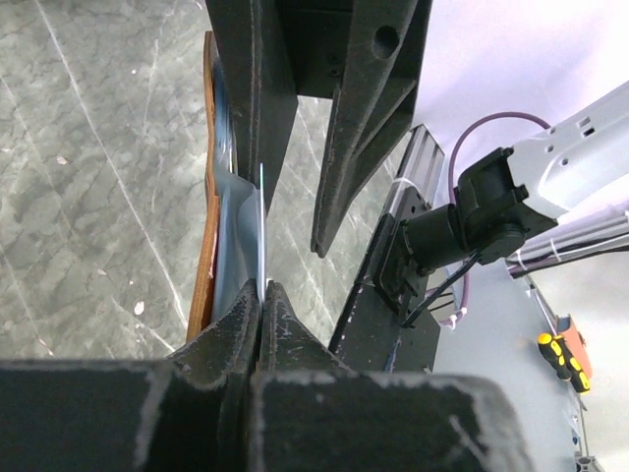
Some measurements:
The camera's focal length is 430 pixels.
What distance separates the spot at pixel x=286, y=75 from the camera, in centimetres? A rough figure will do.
19 cm
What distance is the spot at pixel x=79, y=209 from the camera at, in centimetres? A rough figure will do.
23 cm
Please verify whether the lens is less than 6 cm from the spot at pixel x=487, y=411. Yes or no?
yes
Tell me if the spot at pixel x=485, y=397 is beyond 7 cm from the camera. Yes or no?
no
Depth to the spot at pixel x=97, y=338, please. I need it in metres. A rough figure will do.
0.21 m
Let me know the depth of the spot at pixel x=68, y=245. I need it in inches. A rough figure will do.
9 in
